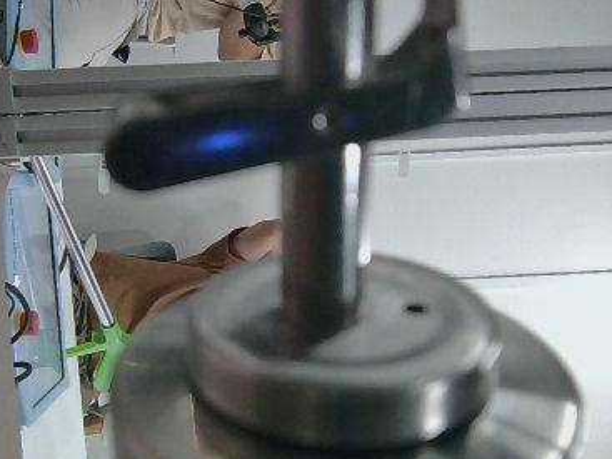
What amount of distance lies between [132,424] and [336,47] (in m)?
0.087

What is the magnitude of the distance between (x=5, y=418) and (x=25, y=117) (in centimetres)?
22.6

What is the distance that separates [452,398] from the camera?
0.492 feet

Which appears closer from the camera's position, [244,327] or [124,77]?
[244,327]

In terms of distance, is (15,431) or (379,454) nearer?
(379,454)

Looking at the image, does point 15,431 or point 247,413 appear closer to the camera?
point 247,413

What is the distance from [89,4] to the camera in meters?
1.361

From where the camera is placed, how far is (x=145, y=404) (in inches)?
6.39

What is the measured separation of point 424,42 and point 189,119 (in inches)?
2.38

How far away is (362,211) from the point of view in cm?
16.5

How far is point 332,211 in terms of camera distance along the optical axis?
16.1 cm

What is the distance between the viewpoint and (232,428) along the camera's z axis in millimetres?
153

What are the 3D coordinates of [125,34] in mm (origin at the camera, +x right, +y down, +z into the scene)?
(-351, -381, 1498)

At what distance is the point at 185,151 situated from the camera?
0.141m

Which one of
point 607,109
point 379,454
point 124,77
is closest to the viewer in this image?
point 379,454

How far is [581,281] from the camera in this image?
267.3cm

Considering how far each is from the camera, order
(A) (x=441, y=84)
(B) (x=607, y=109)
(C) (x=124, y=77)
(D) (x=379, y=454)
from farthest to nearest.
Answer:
1. (B) (x=607, y=109)
2. (C) (x=124, y=77)
3. (A) (x=441, y=84)
4. (D) (x=379, y=454)

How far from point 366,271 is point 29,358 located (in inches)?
30.93

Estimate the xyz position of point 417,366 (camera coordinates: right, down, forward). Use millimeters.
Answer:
(21, 26, 150)

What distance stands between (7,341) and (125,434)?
467mm

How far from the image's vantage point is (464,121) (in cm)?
57.1

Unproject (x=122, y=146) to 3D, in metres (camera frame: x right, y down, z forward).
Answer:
(-0.033, -0.015, 0.138)

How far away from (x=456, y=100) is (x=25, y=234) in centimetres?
82.7
